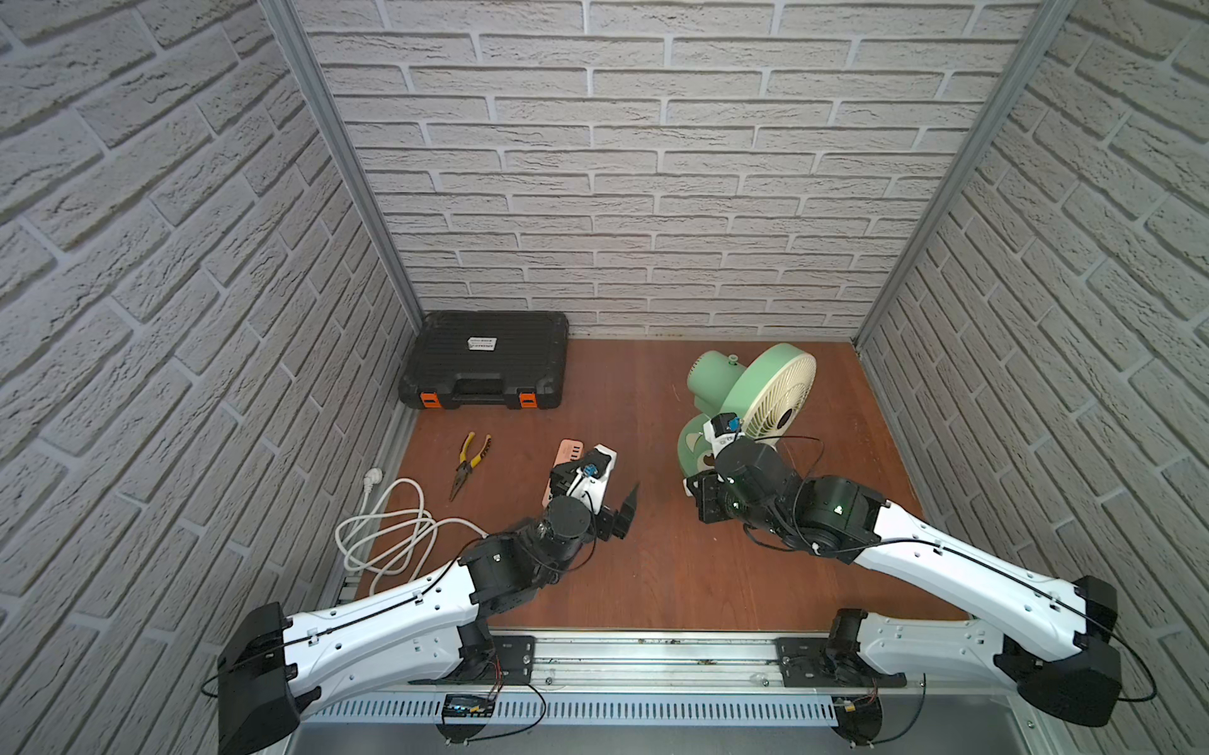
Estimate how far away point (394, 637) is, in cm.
47.9
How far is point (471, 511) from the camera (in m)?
0.924
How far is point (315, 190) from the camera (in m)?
0.813
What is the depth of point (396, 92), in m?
0.803
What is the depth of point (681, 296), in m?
1.162
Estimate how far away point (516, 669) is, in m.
0.743
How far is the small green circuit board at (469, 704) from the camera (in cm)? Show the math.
Physical size ≈ 8.5 cm
Endpoints: (443, 704), (495, 704)
Size in the image = 495 - 443 = 52 px
Focal length ≈ 460 px
Distance = focal length × physical size / size in the image = 460 × 8.5 / 52 = 75.2 cm
